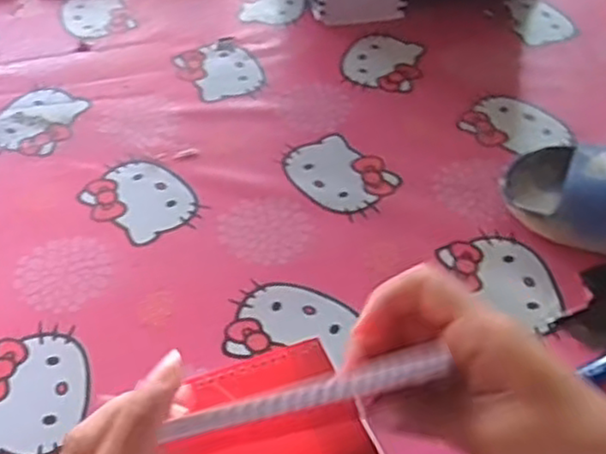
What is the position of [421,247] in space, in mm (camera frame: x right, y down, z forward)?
(81, 13, 509)

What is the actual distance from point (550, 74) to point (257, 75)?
277 millimetres

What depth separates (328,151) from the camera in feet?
1.849

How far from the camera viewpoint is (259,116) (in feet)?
1.911

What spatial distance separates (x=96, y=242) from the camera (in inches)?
19.04

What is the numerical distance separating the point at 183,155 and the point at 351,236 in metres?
0.151

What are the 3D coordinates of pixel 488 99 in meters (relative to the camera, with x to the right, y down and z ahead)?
(0.159, -0.114, 0.622)

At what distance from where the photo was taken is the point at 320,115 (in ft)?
1.933

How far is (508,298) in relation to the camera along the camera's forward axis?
0.490m

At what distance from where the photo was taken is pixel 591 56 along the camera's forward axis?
682 mm

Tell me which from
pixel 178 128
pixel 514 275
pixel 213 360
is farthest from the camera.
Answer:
pixel 178 128

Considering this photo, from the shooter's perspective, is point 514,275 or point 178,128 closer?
point 514,275

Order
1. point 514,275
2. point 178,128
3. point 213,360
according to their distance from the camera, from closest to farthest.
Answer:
point 213,360 < point 514,275 < point 178,128

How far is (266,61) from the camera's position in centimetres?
62.8

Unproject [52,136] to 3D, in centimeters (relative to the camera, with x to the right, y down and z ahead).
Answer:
(-21.2, -7.6, 54.5)

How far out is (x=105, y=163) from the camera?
1.747 ft

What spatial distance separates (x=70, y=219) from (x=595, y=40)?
0.527 m

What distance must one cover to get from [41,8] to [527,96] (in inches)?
19.07

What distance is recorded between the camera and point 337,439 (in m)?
0.368

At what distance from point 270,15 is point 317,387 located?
456 mm

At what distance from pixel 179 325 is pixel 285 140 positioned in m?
0.193
